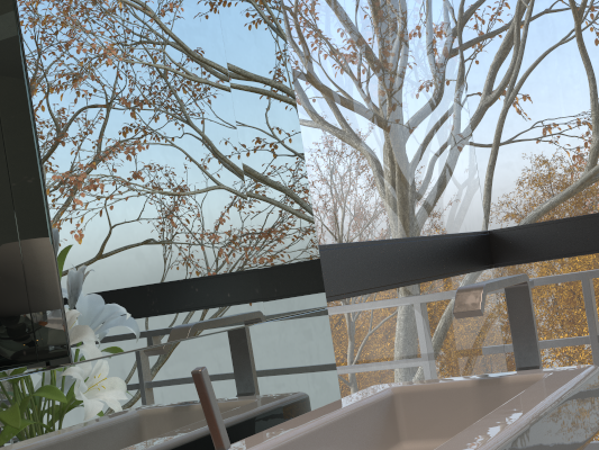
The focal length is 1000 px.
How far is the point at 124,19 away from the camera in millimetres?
1169

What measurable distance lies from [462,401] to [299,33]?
9.84 meters

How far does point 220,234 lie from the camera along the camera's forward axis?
1276 millimetres

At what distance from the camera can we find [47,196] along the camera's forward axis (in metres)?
1.00

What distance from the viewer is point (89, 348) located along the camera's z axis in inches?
40.1

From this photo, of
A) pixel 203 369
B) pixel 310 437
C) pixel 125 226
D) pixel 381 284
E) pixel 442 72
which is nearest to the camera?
pixel 203 369

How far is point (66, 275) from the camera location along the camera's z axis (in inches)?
39.6

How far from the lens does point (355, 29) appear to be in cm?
1174

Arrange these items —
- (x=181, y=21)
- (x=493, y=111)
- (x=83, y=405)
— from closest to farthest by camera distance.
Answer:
(x=83, y=405)
(x=181, y=21)
(x=493, y=111)

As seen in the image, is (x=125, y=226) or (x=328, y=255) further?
(x=328, y=255)

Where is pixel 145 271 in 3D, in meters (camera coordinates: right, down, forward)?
(-0.17, 0.05, 1.12)

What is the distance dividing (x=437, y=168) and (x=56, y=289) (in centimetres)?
341

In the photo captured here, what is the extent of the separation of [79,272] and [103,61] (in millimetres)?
249

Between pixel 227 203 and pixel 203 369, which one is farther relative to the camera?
pixel 227 203

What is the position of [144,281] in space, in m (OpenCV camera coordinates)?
(-0.17, 0.06, 1.12)

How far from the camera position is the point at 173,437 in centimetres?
115

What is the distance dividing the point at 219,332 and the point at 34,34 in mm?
440

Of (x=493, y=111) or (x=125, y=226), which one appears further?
(x=493, y=111)

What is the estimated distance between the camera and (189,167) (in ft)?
4.06

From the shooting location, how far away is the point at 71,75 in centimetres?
107

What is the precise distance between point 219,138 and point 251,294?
207mm

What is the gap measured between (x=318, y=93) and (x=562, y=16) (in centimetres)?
156

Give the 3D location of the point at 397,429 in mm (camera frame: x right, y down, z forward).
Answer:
(141, 295, 1423)
